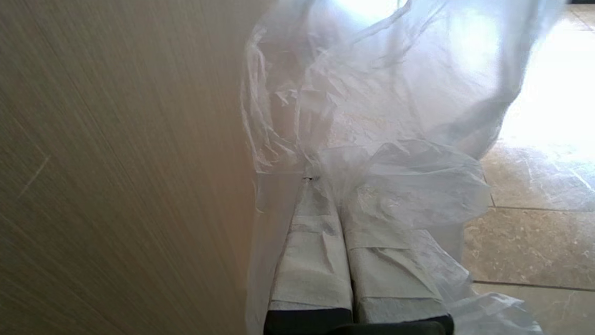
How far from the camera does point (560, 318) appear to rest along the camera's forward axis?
74.8 centimetres

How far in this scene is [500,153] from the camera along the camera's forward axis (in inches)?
44.60

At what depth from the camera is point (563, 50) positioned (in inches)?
64.13

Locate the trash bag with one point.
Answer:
(386, 120)

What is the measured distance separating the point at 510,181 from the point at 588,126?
478 millimetres

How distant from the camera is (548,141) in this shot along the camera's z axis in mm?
1170

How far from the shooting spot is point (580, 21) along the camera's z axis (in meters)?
1.843

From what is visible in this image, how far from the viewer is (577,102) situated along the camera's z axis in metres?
1.323

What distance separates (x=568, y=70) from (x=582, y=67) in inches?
3.16

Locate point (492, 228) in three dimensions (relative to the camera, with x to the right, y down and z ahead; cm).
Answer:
(54.0, 17.0, 92.6)

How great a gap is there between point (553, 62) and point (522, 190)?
2.952 feet

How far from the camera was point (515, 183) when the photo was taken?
1038 mm

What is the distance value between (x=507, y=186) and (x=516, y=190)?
2.8 centimetres

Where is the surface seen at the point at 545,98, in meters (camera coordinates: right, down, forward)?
(0.995, -0.275, 1.353)

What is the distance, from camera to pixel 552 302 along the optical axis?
2.544 feet
